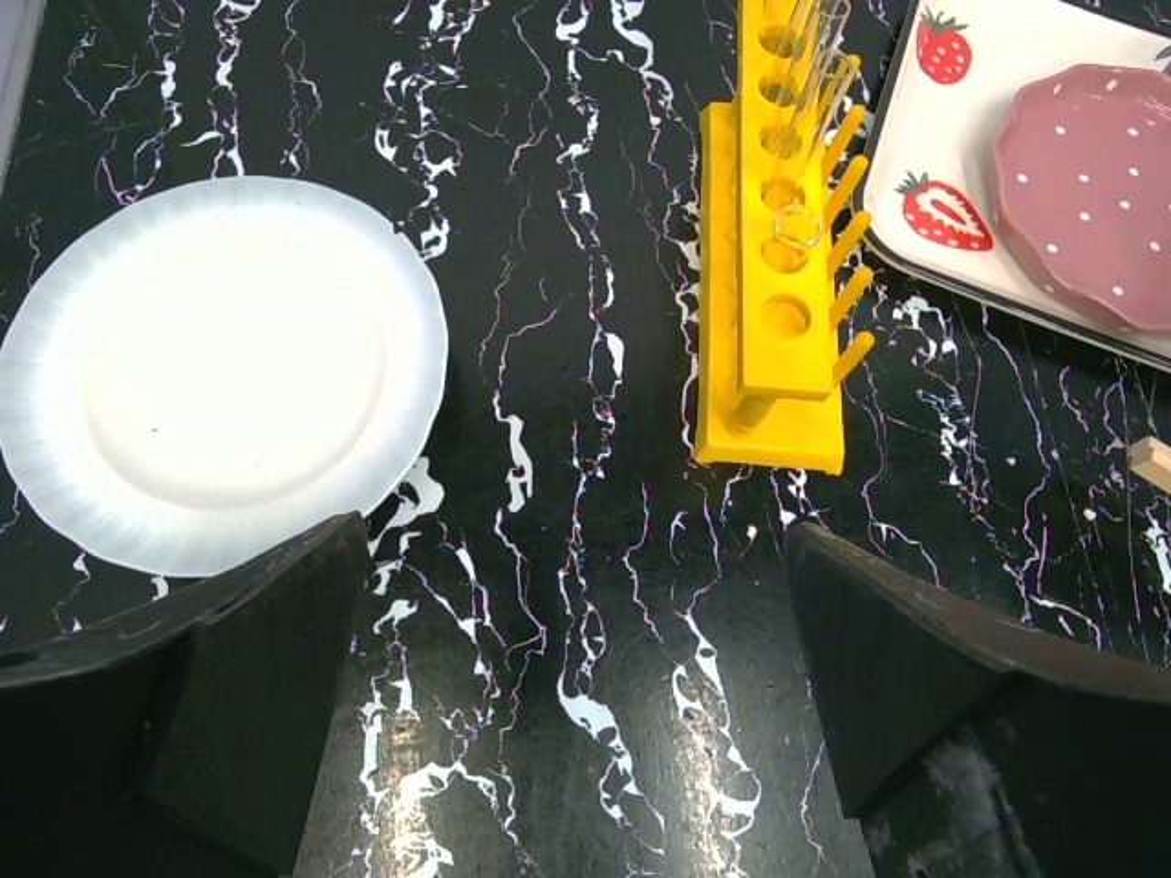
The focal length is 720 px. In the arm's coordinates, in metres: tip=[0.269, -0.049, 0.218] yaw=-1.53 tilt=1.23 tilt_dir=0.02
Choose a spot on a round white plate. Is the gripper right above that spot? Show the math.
Round white plate: pixel (222, 366)
Where the gripper would land: (554, 637)
Gap right in the image ≈ -0.176 m
Gap up in the image ≈ 0.130 m
Image right, in the arm's axes = (cos(yaw), sin(yaw)) = (cos(-1.53), sin(-1.53)) = (0.041, -0.999)
Image up, in the arm's axes = (-sin(yaw), cos(yaw)) = (0.999, 0.041)
Move = gap right × image right + gap up × image up = -0.176 × (0.041, -0.999) + 0.130 × (0.999, 0.041) = (0.123, 0.181) m
Goal = tip + move = (0.269, -0.049) + (0.123, 0.181) = (0.392, 0.132) m
Length of the move = √(0.123² + 0.181²) = 0.219 m
Lined up (within 0.02 m)? 0.219 ≥ 0.02, so no
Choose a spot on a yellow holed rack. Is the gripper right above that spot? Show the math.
Yellow holed rack: pixel (774, 370)
Where the gripper would land: (554, 637)
Gap right in the image ≈ 0.086 m
Gap up in the image ≈ 0.102 m
Image right, in the arm's axes = (cos(yaw), sin(yaw)) = (cos(-1.53), sin(-1.53)) = (0.041, -0.999)
Image up, in the arm's axes = (-sin(yaw), cos(yaw)) = (0.999, 0.041)
Move = gap right × image right + gap up × image up = 0.086 × (0.041, -0.999) + 0.102 × (0.999, 0.041) = (0.105, -0.082) m
Goal = tip + move = (0.269, -0.049) + (0.105, -0.082) = (0.374, -0.131) m
Length of the move = √(0.105² + (-0.082)²) = 0.133 m
Lined up (within 0.02 m)? 0.133 ≥ 0.02, so no
